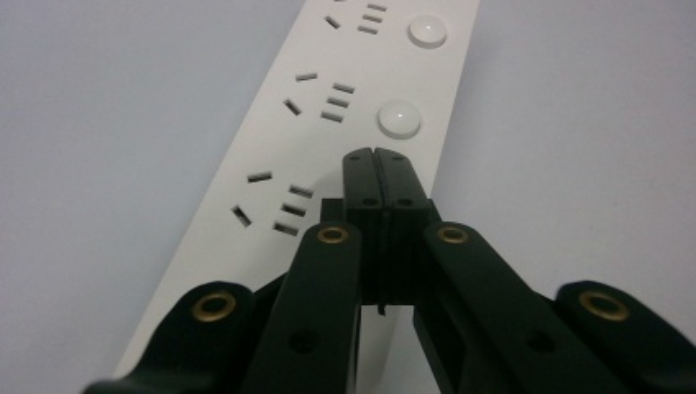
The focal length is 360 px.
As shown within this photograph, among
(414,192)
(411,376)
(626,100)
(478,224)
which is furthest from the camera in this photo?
(626,100)

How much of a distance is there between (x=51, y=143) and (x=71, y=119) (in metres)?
0.014

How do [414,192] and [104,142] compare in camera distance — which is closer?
[414,192]

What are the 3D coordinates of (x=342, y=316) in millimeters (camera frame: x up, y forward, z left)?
(-18, 55, 1)

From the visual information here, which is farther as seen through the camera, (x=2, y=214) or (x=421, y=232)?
(x=2, y=214)

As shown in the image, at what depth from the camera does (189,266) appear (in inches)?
4.22

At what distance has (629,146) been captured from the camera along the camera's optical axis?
15.7cm

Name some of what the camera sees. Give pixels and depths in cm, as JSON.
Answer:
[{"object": "round white push button", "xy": [399, 119], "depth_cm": 12.4}]

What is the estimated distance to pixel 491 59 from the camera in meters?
0.176

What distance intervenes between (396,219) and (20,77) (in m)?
0.203

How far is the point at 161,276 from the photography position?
13.4 cm

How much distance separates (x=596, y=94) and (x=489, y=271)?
153 millimetres

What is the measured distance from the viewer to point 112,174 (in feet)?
0.493

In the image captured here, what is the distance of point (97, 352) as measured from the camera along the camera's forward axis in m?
0.123

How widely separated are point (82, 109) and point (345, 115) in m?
0.128

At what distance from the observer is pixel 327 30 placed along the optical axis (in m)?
0.143

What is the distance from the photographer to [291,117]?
0.417 feet

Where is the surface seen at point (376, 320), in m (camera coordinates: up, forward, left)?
(-0.032, 0.092, -0.007)
